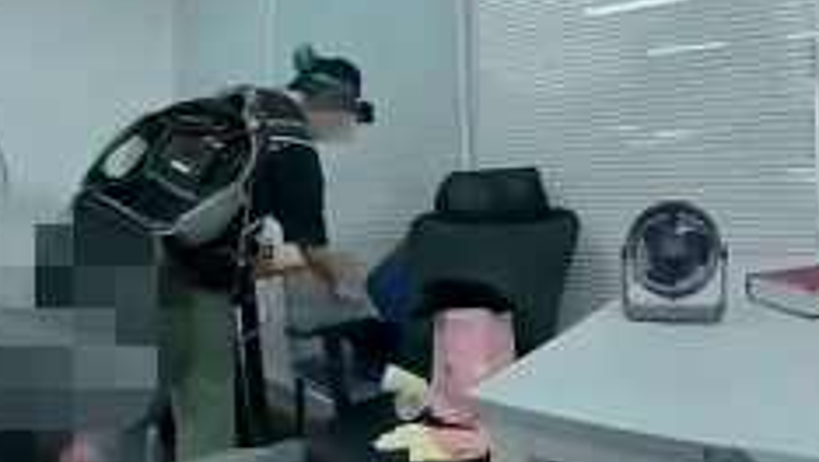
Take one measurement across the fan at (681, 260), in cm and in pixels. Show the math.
Actual span ≈ 16.5 cm
Endpoints: (624, 260), (726, 260)
Apparent span = 726 - 624 = 102 px
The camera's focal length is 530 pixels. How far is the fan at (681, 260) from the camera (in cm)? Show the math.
Distance = focal length * actual span / apparent span = 530 * 16.5 / 102 = 85.7 cm
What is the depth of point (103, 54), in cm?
279.5
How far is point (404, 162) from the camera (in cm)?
200.2
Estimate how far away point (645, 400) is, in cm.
54.5
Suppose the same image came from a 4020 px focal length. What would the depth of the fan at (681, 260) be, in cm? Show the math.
Distance = focal length * actual span / apparent span = 4020 * 16.5 / 102 = 650.3 cm
